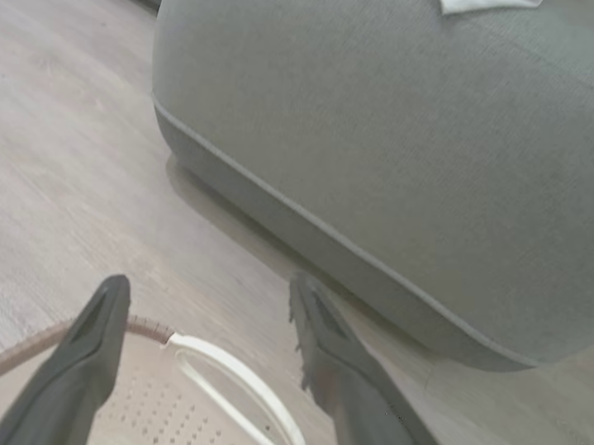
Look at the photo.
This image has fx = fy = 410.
Q: does the camera sit more than 16 centimetres from the surface at (194, 440)
(Y/N)
A: Y
Q: Give the depth of the surface at (583, 244) relative to the camera. (in centimetres) Roughly is fine. Just the number.
A: 38
Q: Report the depth value at the surface at (163, 97). (in centimetres) Roughly is fine. Just the number.
A: 50
Q: Given the surface at (430, 191) and the surface at (152, 414), return the one closer to the camera.
A: surface at (152, 414)
Q: From this vantage point, how far off is the surface at (210, 49)? (in centimetres) Roughly is fine. Just the number.
A: 44
Q: Is the surface at (280, 312) out past 24 centimetres from the camera? (Y/N)
A: Y
Q: Straight-line distance, the surface at (280, 312) to the surface at (194, 440)? (in centimetres) Roughly is fine. Just the number.
A: 23
Q: Find the distance between the surface at (210, 49) and the surface at (583, 244). (in centimetres) Roughly is fine. Just the number.
A: 40
